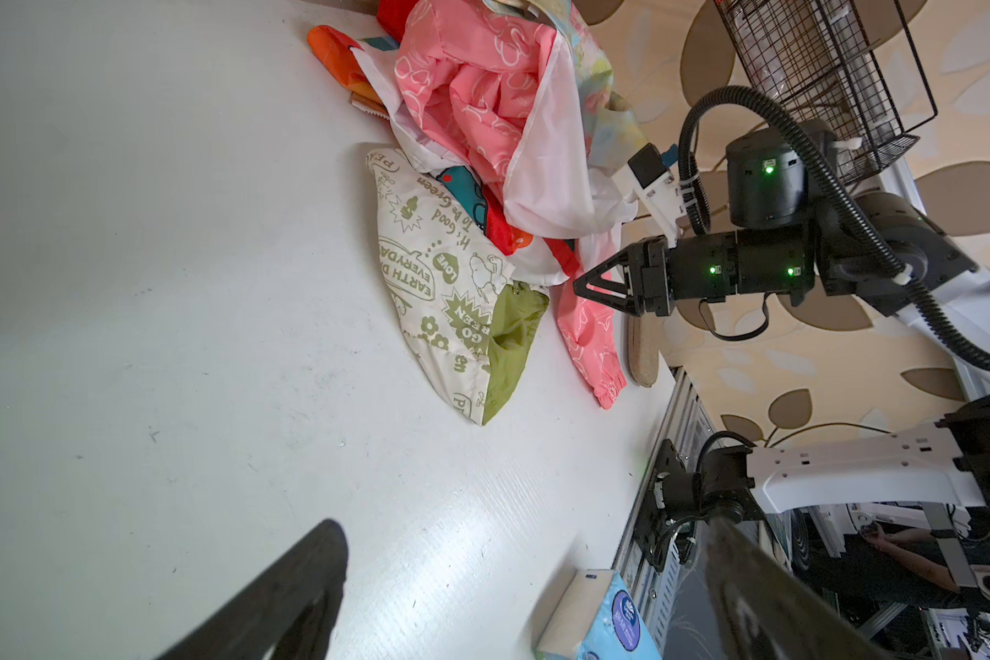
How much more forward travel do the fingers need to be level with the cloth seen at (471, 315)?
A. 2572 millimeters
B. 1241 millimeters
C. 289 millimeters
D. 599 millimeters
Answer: C
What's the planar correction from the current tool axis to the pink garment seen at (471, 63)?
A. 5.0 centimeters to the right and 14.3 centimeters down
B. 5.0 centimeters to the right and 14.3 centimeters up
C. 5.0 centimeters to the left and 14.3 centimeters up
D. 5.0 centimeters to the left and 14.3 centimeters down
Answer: C
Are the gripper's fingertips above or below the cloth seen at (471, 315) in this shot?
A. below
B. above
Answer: A
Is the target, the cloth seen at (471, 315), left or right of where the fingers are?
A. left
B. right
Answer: A
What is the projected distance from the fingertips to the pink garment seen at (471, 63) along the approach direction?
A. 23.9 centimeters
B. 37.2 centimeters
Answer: B
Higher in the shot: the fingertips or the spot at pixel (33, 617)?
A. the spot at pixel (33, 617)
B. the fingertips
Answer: B
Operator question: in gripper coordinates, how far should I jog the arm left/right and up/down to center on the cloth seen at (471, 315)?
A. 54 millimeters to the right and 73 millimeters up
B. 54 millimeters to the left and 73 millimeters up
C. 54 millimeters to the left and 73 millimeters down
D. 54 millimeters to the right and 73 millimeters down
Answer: C
